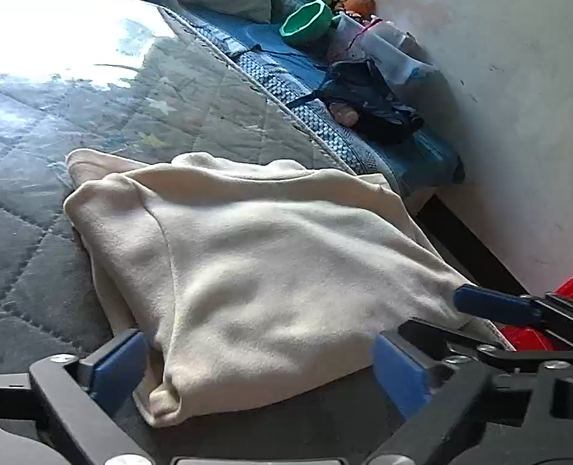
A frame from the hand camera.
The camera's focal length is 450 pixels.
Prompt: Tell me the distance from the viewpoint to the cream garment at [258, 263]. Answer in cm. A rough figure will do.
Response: 23 centimetres

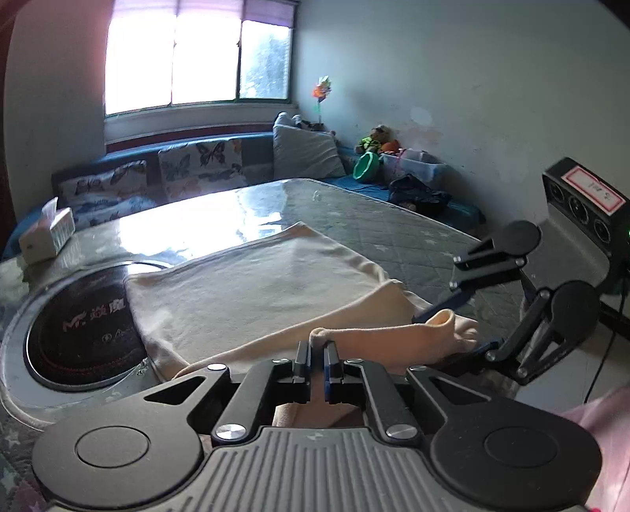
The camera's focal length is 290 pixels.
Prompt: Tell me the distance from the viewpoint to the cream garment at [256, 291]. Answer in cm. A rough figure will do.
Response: 32 centimetres

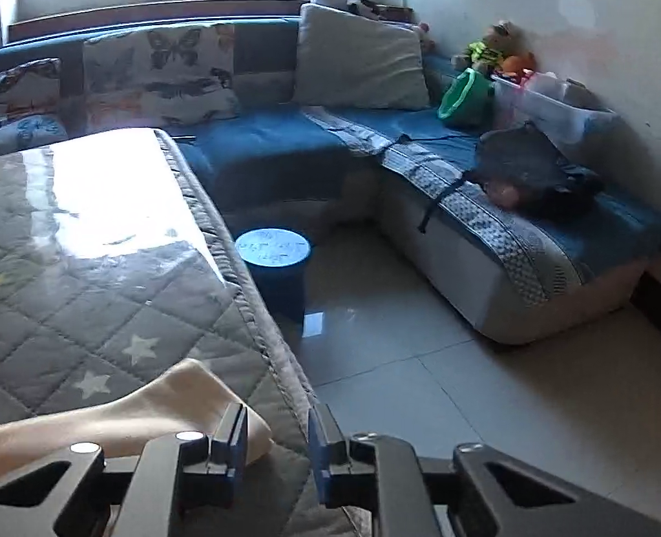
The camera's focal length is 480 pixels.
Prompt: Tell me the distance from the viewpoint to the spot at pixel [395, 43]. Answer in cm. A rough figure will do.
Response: 203 centimetres

